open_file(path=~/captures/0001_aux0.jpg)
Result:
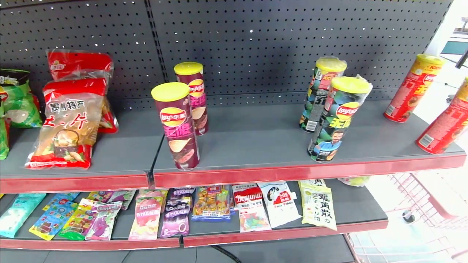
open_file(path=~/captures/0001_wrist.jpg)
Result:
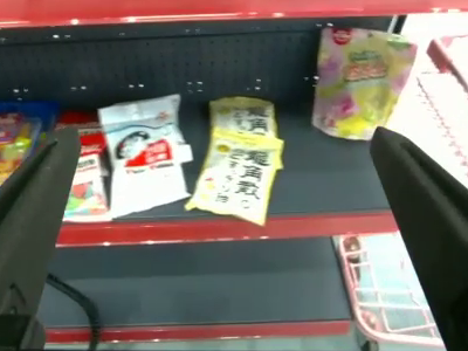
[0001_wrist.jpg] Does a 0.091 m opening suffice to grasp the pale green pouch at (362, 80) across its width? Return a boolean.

False

